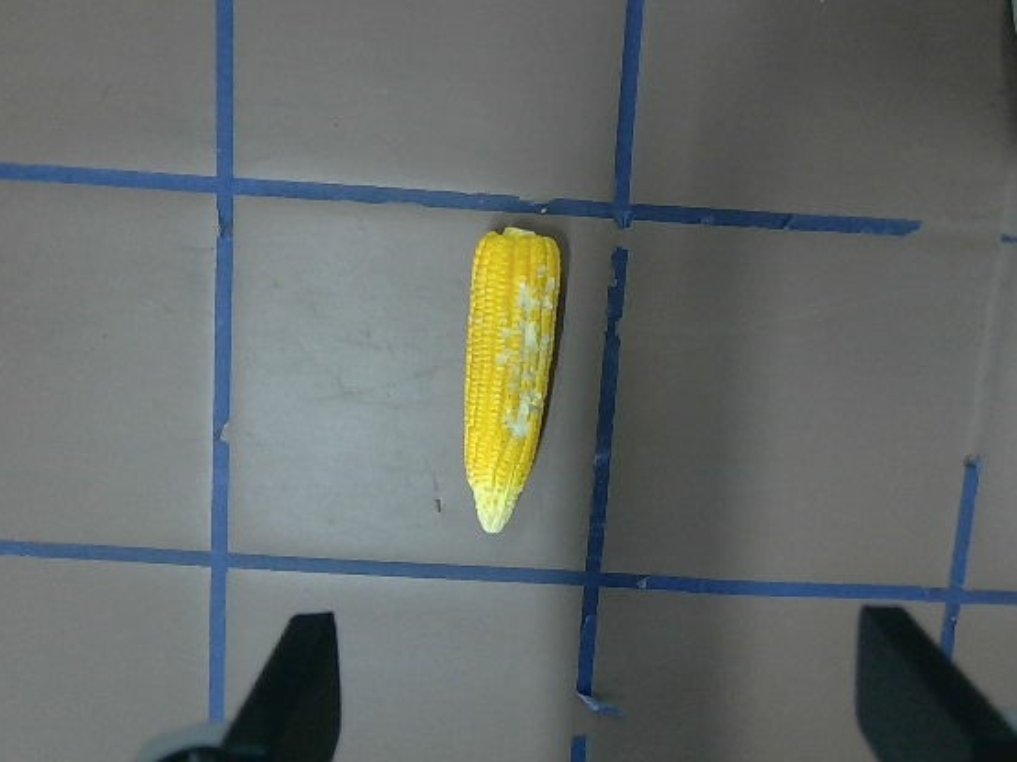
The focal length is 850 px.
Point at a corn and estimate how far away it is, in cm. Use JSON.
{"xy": [516, 261], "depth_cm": 47.8}
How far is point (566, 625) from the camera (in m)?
0.560
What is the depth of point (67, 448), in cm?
53.3
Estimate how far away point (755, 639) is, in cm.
56.4
